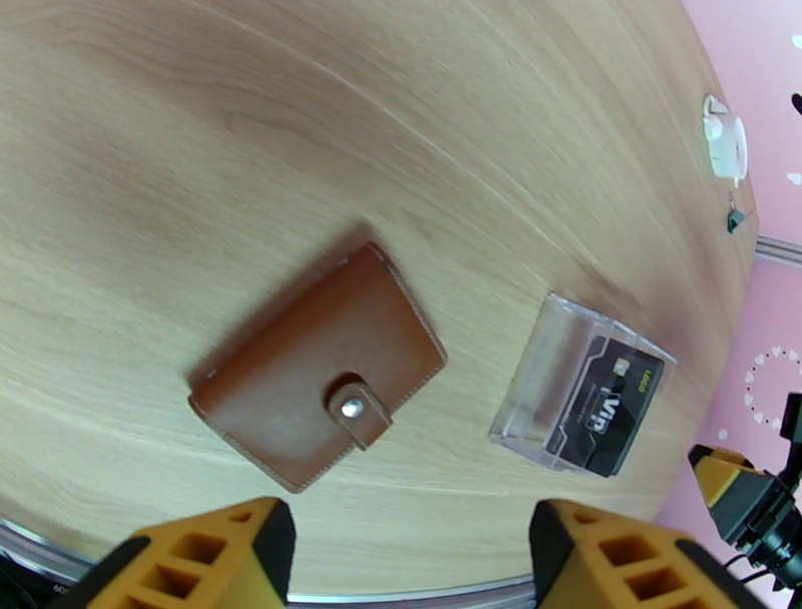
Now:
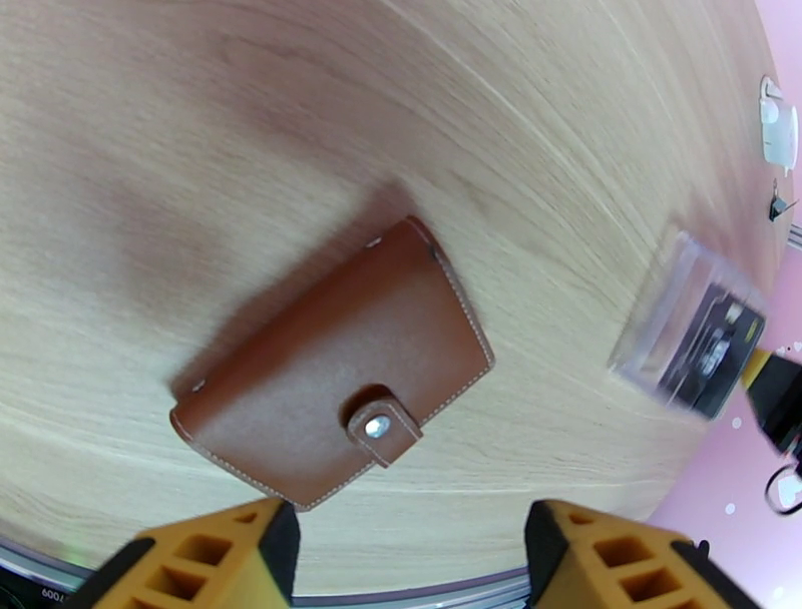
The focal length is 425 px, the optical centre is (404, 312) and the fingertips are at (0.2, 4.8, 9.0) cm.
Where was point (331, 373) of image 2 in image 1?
[314, 362]
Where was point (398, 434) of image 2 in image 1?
[370, 416]
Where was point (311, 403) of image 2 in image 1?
[299, 388]
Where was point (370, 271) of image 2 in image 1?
[340, 283]
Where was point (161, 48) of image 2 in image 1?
[185, 119]
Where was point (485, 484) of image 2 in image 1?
[460, 484]
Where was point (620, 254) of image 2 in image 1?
[559, 271]
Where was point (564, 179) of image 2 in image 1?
[498, 210]
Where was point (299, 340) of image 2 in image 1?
[288, 336]
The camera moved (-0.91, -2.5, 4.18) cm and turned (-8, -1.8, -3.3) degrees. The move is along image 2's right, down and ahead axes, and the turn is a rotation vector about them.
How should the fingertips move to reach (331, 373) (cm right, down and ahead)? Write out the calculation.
Match in image 1: (314, 362)
Lens distortion: small
Without the rotation = (314, 362) rotated by (8, 1.8, 3.3) degrees = (327, 298)
Disparity in y = 298 - 373 = -75 px
Pixels from centre = 298 - 312 = -14 px
Depth = (focal length * move down - pixels from centre * move ahead) / disparity = (425 * (-2.5) - (-14) * 4.18) / (-75) = (-1062.5 - (-58.52)) / (-75) = -1003.98 / (-75) = 13.4 cm
Right of the camera = (x - centre x) * depth / focal length = (331 - 404) * 13.4 / 425 = -2.3 cm
Down from the camera = (y - centre y) * depth / focal length = (373 - 312) * 13.4 / 425 = 1.9 cm
Offset = (right, down, depth) - fingertips = (-2.3, 1.9, 13.4) - (0.2, 4.8, 9.0) = (-2.5, -2.9, 4.4) cm
Between the fingers? no
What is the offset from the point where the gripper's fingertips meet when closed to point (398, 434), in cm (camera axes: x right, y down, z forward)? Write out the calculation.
Match in image 1: (370, 416)
Lens distortion: small
Without the rotation = (370, 416) rotated by (8, 1.8, 3.3) degrees = (380, 353)
Disparity in y = 353 - 434 = -81 px
Pixels from centre = 353 - 312 = 41 px
Depth = (focal length * move down - pixels from centre * move ahead) / disparity = (425 * (-2.5) - 41 * 4.18) / (-81) = (-1062.5 - 171.38) / (-81) = -1233.88 / (-81) = 15.2 cm
Right of the camera = (x - centre x) * depth / focal length = (398 - 404) * 15.2 / 425 = -0.2 cm
Down from the camera = (y - centre y) * depth / focal length = (434 - 312) * 15.2 / 425 = 4.4 cm
Offset = (right, down, depth) - fingertips = (-0.2, 4.4, 15.2) - (0.2, 4.8, 9.0) = (-0.4, -0.4, 6.2) cm
Between the fingers? no
